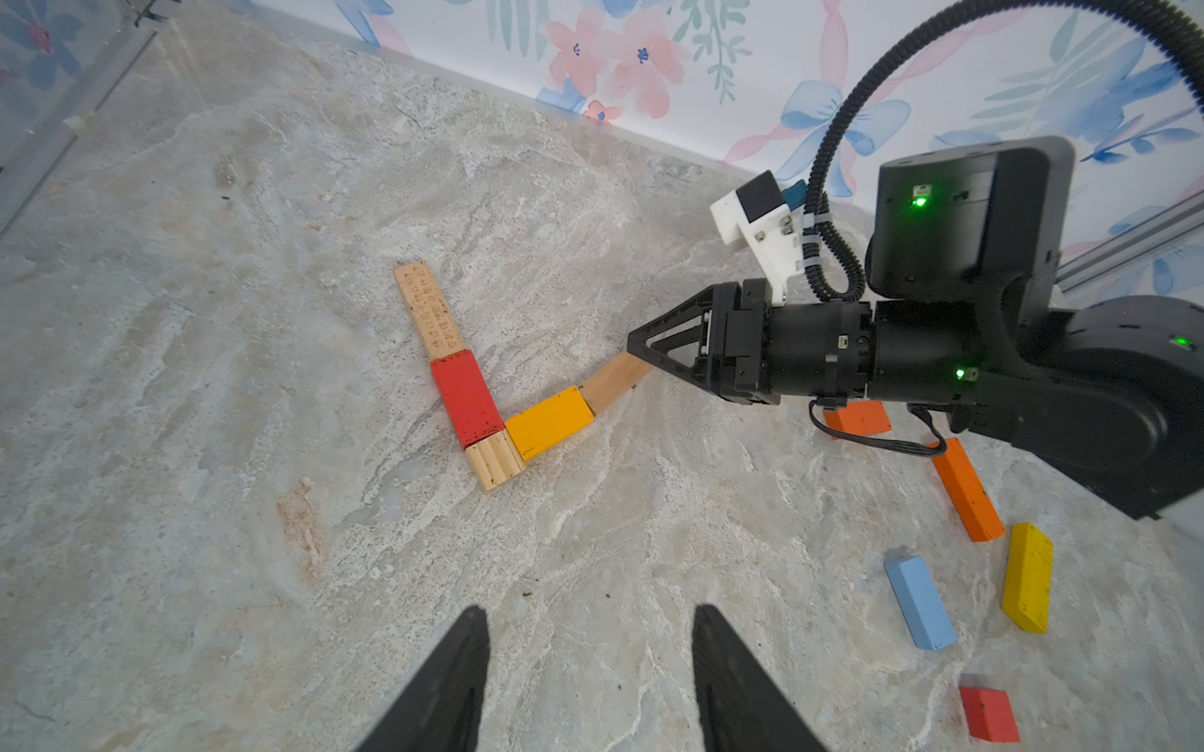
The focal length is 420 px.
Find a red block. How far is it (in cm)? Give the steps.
Position in the image: (458, 374)
Endpoints: (448, 356), (484, 438)
Size in pixels = sqrt((484 - 448)^2 + (438 - 356)^2) = 90 px
Real size: about 6.0 cm
Distance = focal length * real size / size in pixels = 420 * 6.0 / 90 = 28.0 cm
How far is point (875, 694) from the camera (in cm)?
31.1
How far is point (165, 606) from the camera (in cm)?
21.3
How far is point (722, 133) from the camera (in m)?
0.497
